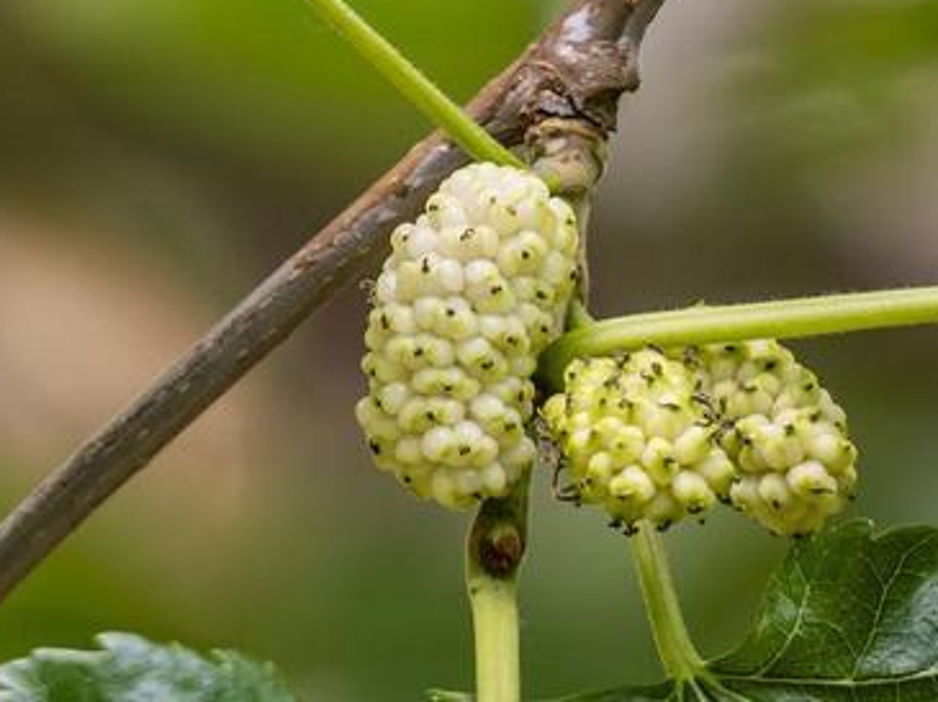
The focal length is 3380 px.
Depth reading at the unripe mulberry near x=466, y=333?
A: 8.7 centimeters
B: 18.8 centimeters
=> B
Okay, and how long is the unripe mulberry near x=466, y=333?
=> 1.9 centimeters
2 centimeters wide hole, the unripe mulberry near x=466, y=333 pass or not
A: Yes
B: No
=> A
